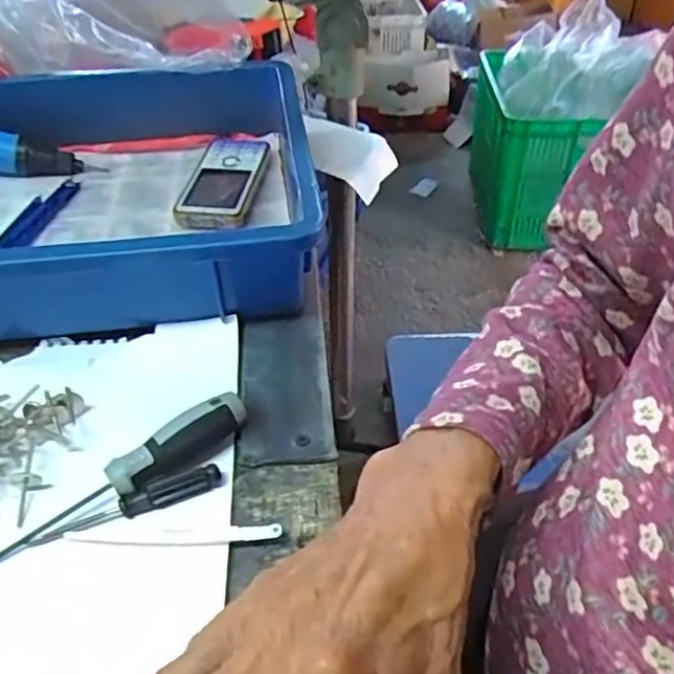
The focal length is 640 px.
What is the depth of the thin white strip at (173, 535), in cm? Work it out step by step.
Edge pixels: (66, 540), (283, 531)
True span ~ 10.3 cm
Apparent span = sqrt((283 - 66)**2 + (540 - 531)**2) = 217 px
Depth = focal length * true span / apparent span = 640 * 10.3 / 217 = 30.4 cm
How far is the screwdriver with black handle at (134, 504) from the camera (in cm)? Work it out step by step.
Edge pixels: (29, 544), (220, 472)
True span ~ 10.1 cm
Apparent span = sqrt((220 - 29)**2 + (544 - 472)**2) = 204 px
Depth = focal length * true span / apparent span = 640 * 10.1 / 204 = 31.7 cm
